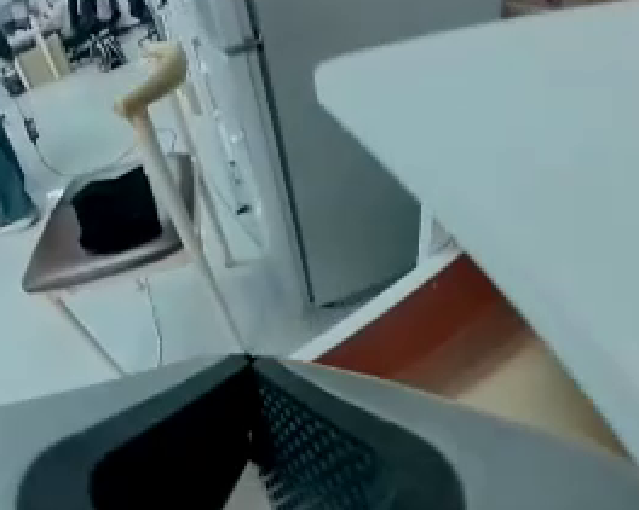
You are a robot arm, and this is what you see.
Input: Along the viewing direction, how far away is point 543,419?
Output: ~26.5 cm
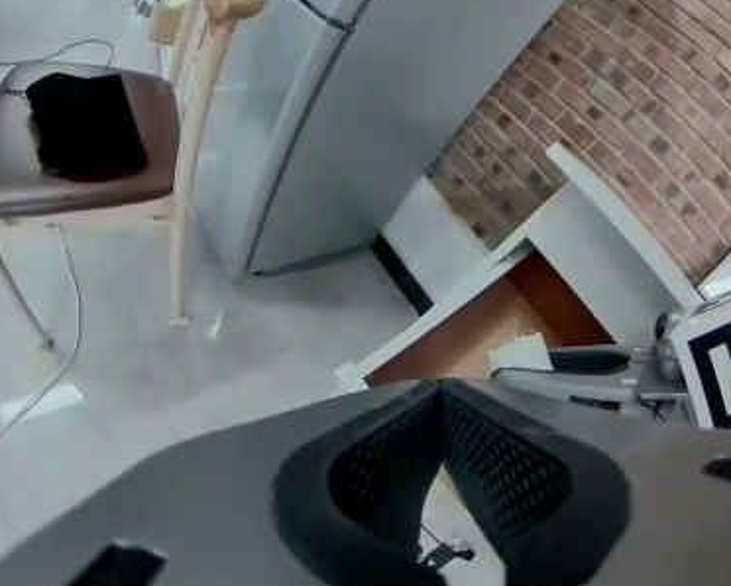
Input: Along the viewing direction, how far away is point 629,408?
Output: ~12.9 cm
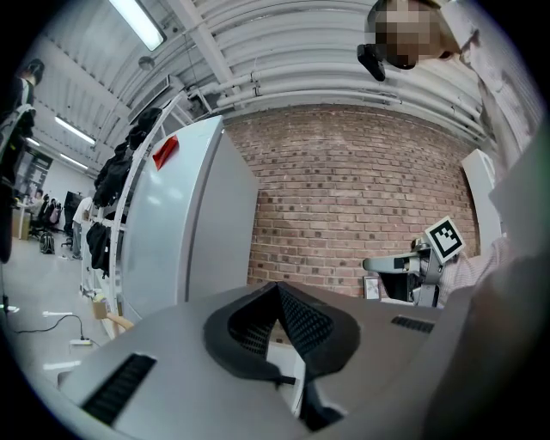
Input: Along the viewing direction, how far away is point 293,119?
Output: ~109.6 cm
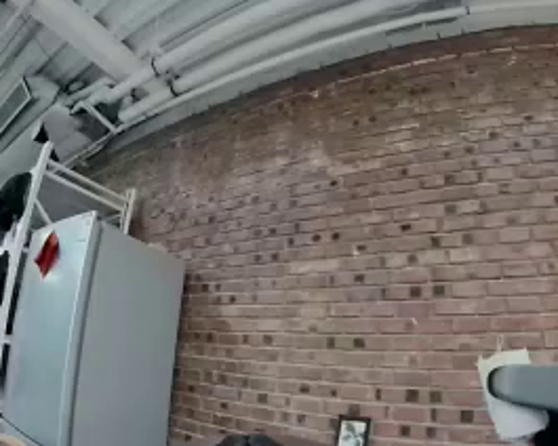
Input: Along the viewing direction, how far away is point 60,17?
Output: ~144.2 cm
